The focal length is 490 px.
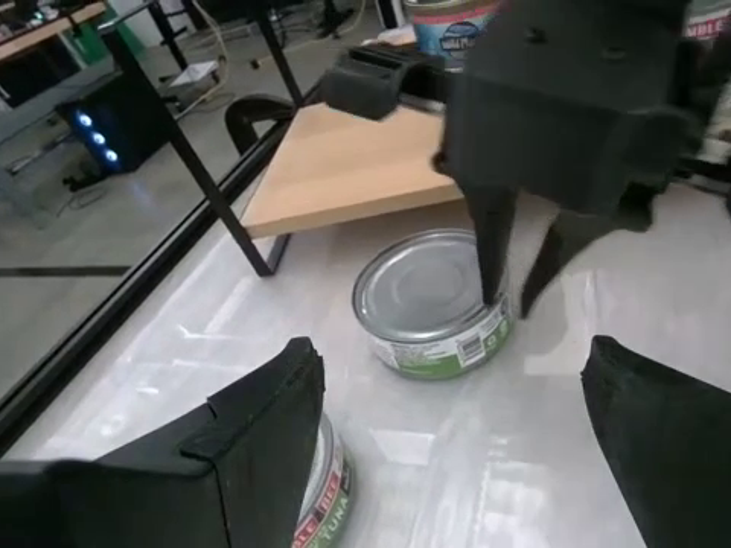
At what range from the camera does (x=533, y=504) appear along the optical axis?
19.5 centimetres

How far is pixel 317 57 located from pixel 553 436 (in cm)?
359.6

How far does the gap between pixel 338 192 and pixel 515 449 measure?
20.1 centimetres

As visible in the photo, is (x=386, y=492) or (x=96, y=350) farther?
(x=96, y=350)

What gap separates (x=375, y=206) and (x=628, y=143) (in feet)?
0.728

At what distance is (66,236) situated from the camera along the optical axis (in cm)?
258.2

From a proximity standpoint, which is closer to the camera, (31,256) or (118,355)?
(118,355)

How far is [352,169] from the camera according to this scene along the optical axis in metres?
0.357

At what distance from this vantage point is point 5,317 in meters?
2.156

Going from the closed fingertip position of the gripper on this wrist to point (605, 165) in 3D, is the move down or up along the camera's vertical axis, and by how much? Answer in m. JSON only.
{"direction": "up", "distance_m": 0.045}

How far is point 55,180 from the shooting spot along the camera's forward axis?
129.48 inches

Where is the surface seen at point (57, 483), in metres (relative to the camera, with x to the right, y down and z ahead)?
(-0.022, 0.015, 0.038)

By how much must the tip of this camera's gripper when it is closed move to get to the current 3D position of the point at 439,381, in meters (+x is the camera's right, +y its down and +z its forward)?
(0.020, 0.036, 0.149)

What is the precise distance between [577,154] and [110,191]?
314.8 centimetres

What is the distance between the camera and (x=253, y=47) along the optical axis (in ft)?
13.029

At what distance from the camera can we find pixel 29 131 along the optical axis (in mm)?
3133

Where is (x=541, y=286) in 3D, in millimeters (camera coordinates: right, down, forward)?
(75, 6, 205)

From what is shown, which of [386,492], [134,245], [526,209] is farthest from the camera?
[134,245]

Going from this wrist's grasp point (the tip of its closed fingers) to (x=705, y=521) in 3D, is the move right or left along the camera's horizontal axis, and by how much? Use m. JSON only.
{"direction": "right", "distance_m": 0.028}

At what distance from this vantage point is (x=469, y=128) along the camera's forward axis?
0.118 m

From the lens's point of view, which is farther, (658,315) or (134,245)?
(134,245)

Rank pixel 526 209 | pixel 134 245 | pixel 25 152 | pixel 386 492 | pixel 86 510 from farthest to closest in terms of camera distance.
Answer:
pixel 25 152, pixel 134 245, pixel 526 209, pixel 386 492, pixel 86 510

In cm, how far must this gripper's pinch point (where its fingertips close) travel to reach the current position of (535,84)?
6.6

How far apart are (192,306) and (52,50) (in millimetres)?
3479

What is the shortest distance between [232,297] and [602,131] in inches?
12.35

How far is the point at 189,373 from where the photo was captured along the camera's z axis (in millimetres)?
327

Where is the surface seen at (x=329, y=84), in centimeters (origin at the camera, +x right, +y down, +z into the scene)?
(-1.3, -7.0, 18.4)
